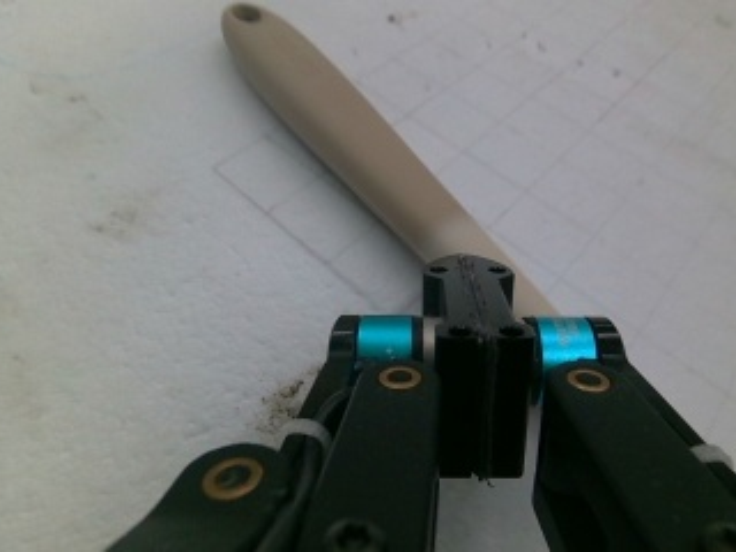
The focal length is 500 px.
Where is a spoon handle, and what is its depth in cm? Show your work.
Pixel: (364, 139)
Edges: (356, 194), (406, 146)
Size in the image = sqrt((406 - 356)^2 + (194 - 146)^2) = 69 px
Actual size ≈ 1.9 cm
Distance = focal length * actual size / size in the image = 500 * 1.9 / 69 = 13.8 cm
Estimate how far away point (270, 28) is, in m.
0.167
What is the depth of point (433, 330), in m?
0.080
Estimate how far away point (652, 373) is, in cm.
12.1
